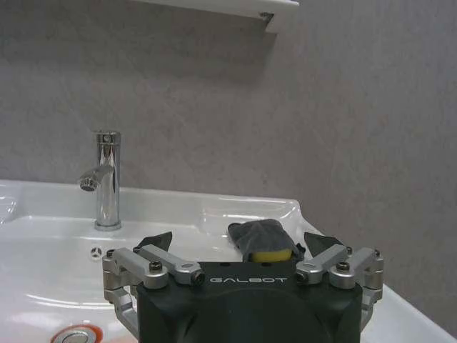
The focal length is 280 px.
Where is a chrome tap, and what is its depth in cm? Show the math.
Location: (108, 217)
Edge pixels: (99, 131), (100, 229)
Span in pixels = √((100 - 99)² + (229 - 131)²) = 98 px
True span ≈ 19.0 cm
Distance from the camera = focal length × true span / span in pixels = 280 × 19.0 / 98 = 54.3 cm
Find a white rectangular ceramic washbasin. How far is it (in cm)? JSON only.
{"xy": [51, 244], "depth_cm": 49.3}
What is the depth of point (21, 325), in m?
0.433
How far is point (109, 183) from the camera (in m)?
0.527
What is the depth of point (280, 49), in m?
0.608
